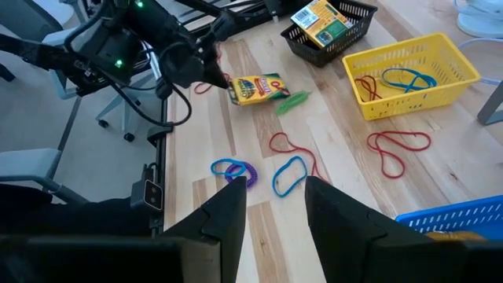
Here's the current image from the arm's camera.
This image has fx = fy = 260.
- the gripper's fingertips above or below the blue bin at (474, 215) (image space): above
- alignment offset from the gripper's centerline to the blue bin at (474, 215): 23 cm right; 11 cm down
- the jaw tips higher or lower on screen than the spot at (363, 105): lower
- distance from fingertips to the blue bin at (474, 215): 28 cm
